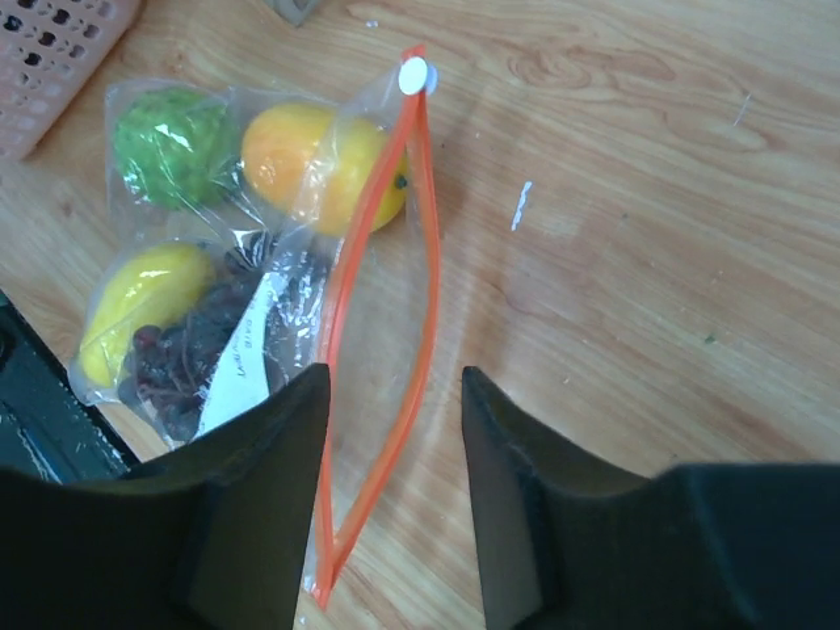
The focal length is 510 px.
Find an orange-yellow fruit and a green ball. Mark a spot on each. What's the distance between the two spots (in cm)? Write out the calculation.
Orange-yellow fruit: pixel (284, 137), depth ≈ 26.3 cm
Green ball: pixel (173, 137), depth ≈ 29.4 cm
Gap across the image ≈ 7.3 cm
Depth gap = 29.4 − 26.3 = 3.1 cm
Total distance = √(gap across the image² + depth gap²) = √(7.3² + 3.1²) = 7.9 cm
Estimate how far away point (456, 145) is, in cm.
28.2
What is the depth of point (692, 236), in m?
0.226
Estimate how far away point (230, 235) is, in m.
0.315
